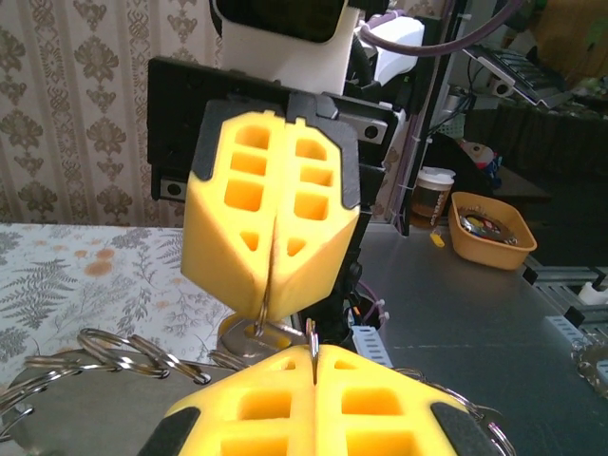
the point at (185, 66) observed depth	13 centimetres
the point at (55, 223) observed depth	77 centimetres
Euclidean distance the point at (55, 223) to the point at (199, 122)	79 centimetres
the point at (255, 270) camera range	9 centimetres
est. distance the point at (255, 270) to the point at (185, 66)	8 centimetres
